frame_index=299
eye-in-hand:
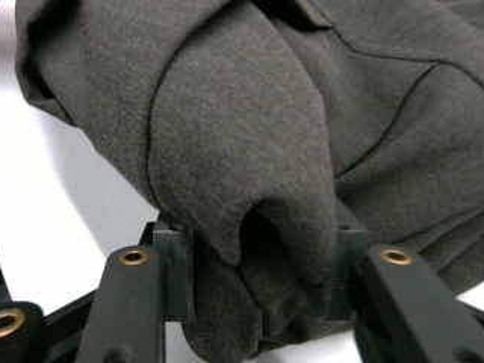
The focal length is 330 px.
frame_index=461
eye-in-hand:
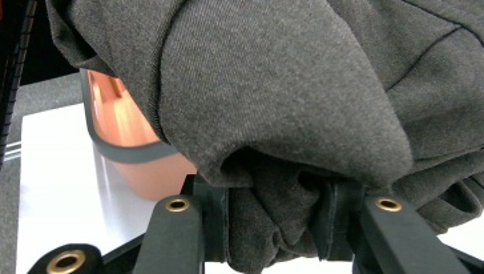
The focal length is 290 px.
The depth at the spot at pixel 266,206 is 3.2 in.
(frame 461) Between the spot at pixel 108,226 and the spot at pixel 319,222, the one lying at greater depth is the spot at pixel 108,226.
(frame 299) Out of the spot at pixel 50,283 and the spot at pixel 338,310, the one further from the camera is the spot at pixel 50,283.
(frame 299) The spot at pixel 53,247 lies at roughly 5.3 in from the camera.
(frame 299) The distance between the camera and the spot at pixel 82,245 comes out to 5.4 in.
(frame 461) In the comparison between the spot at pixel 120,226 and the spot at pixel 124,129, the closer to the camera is the spot at pixel 120,226.
